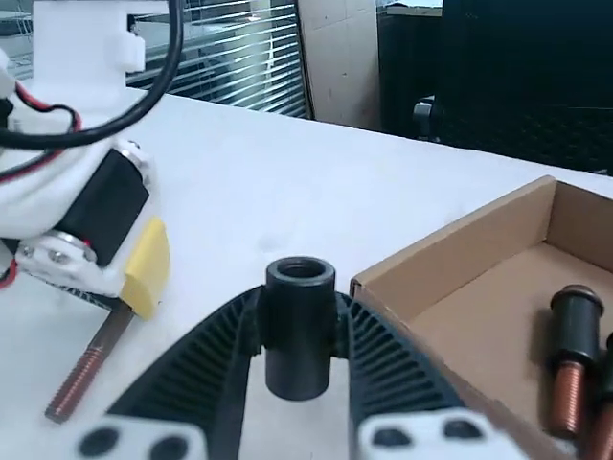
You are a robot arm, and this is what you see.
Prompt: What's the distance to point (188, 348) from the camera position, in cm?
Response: approx. 9.9 centimetres

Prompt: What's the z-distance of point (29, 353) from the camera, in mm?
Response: approx. 212 millimetres

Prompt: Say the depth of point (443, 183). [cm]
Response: approx. 34.6 centimetres

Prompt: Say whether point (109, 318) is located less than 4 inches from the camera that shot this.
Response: no

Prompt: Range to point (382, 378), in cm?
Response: approx. 9.1 centimetres

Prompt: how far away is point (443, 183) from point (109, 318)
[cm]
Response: approx. 25.7 centimetres

